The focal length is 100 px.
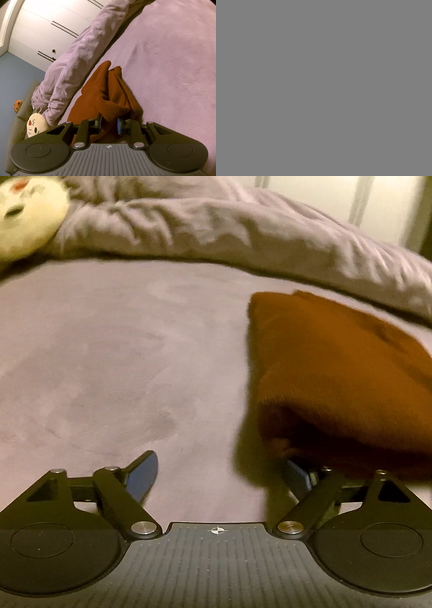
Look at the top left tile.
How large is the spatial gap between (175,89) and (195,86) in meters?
0.03

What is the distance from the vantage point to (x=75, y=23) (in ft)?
5.27

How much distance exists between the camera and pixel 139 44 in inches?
9.64

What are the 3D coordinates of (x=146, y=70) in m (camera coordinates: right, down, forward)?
(0.073, -0.042, 0.186)

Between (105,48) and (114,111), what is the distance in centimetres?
39.4

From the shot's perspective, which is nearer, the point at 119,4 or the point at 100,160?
the point at 100,160

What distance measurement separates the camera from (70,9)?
1.38 metres

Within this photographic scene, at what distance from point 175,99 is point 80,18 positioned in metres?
2.15

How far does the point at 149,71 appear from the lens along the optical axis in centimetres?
17.8

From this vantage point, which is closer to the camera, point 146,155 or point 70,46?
point 146,155

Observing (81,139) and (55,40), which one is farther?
(55,40)

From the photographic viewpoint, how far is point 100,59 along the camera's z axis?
0.45 m

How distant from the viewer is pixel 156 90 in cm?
14.8

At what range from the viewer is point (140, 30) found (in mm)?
270

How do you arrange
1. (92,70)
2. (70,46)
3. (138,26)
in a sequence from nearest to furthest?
(138,26)
(92,70)
(70,46)

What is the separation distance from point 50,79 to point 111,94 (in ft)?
2.52

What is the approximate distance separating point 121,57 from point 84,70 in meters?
0.26

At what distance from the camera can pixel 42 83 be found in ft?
2.62

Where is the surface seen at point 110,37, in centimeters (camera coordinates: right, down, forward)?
(0.4, -24.6, 41.2)

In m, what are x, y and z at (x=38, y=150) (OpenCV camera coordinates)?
(-0.043, 0.036, 0.042)

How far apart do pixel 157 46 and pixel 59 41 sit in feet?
7.28

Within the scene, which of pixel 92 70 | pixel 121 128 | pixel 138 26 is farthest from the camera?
pixel 92 70

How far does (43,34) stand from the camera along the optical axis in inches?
62.22
